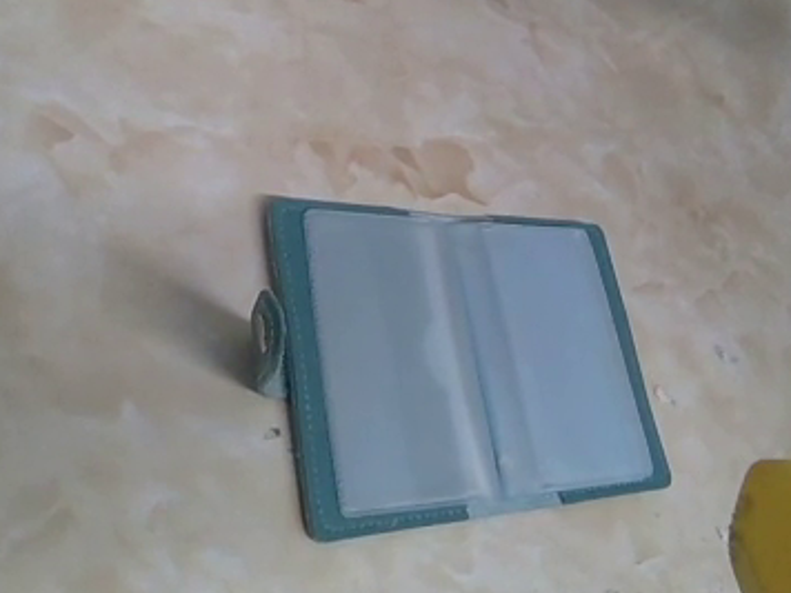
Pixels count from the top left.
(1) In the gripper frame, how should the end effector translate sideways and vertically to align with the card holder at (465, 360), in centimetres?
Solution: It's 5.5 centimetres right and 10.9 centimetres down.
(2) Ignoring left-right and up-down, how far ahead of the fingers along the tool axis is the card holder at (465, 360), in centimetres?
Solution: About 16.5 centimetres along the axis.
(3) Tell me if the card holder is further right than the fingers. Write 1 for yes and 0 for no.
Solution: 1
